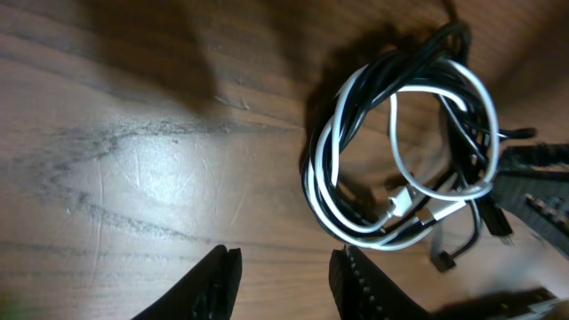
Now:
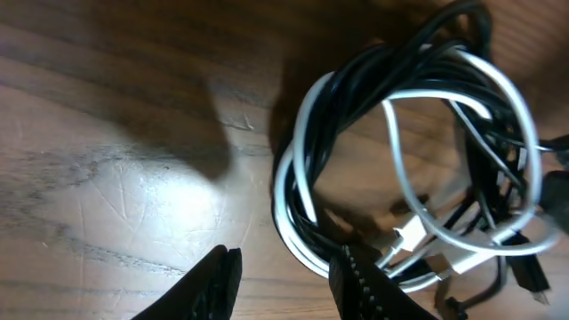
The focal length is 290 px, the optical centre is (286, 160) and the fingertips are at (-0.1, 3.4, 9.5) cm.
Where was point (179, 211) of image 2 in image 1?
[185, 180]
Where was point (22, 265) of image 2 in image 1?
[48, 230]
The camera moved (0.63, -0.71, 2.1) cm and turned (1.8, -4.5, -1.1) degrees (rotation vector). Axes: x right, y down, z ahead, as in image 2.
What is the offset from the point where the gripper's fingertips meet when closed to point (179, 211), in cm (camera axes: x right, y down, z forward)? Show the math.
In image 1: (185, 180)
Lens distortion: small
With the camera's turn undone = (185, 180) rotated by (-1.8, 4.5, 1.1) degrees = (209, 187)
Disparity in x = 209 − 179 = 30 px
Pixels from centre = 209 − 286 = -77 px
Depth = (focal length × move right − pixels from centre × move ahead) / disparity = (290 × 0.63 − (-77) × 2.1) / 30 = (182.7 − (-161.7)) / 30 = 344.4 / 30 = 11.5 cm
Right of the camera = (x − centre x) × depth / focal length = (179 − 286) × 11.5 / 290 = -4.2 cm
Down from the camera = (y − centre y) × depth / focal length = (211 − 160) × 11.5 / 290 = 2.0 cm
Offset = (right, down, depth) − fingertips = (-4.2, 2.0, 11.5) − (-0.1, 3.4, 9.5) = (-4.1, -1.4, 2.0) cm
Is that point where the fingertips would close? no
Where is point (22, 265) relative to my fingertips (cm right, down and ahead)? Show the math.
In image 1: (48, 230)
Lens distortion: small
With the camera's turn undone = (48, 230) rotated by (-1.8, 4.5, 1.1) degrees = (81, 231)
Disparity in x = 81 − 22 = 59 px
Pixels from centre = 81 − 286 = -205 px
Depth = (focal length × move right − pixels from centre × move ahead) / disparity = (290 × 0.63 − (-205) × 2.1) / 59 = (182.7 − (-430.5)) / 59 = 613.2 / 59 = 10.4 cm
Right of the camera = (x − centre x) × depth / focal length = (22 − 286) × 10.4 / 290 = -9.5 cm
Down from the camera = (y − centre y) × depth / focal length = (265 − 160) × 10.4 / 290 = 3.8 cm
Offset = (right, down, depth) − fingertips = (-9.5, 3.8, 10.4) − (-0.1, 3.4, 9.5) = (-9.4, 0.4, 0.9) cm
Is that point where the fingertips would close? no
